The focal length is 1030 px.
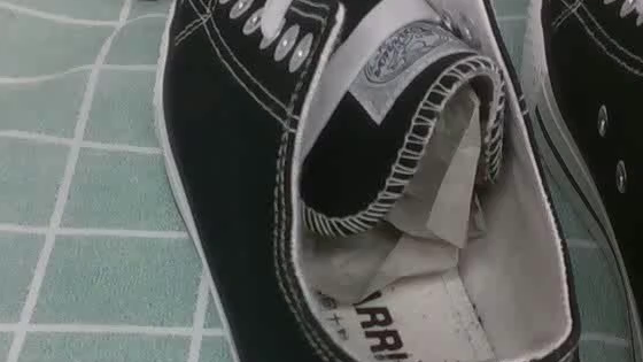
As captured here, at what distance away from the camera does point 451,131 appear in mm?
249

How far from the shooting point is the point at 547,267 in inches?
9.02

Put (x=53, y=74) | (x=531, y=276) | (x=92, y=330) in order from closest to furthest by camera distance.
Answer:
(x=531, y=276) < (x=92, y=330) < (x=53, y=74)

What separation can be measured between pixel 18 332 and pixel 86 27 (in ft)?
0.557

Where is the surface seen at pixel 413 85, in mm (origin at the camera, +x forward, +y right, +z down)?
(250, 22, -23)

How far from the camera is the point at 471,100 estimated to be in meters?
0.246

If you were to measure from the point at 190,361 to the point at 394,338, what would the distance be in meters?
0.067

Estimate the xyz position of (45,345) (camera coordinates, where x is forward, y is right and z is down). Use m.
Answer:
(0.308, -0.082, 0.049)

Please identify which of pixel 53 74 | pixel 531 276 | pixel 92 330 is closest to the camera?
pixel 531 276

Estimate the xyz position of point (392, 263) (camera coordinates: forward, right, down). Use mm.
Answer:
(275, 19, 22)

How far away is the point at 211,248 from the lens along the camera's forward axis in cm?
28.6

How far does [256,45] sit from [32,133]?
0.131 m

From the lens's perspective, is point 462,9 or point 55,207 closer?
point 462,9

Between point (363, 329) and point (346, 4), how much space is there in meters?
0.086

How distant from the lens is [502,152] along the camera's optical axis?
251 millimetres

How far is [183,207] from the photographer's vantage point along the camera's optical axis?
0.351 m

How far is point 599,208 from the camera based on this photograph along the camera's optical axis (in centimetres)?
30.2

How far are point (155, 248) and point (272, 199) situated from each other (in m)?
0.104

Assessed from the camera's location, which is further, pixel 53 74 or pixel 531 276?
pixel 53 74

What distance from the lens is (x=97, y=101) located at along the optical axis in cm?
40.2

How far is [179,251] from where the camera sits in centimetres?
33.7

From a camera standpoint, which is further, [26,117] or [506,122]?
[26,117]

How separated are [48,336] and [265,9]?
0.381ft
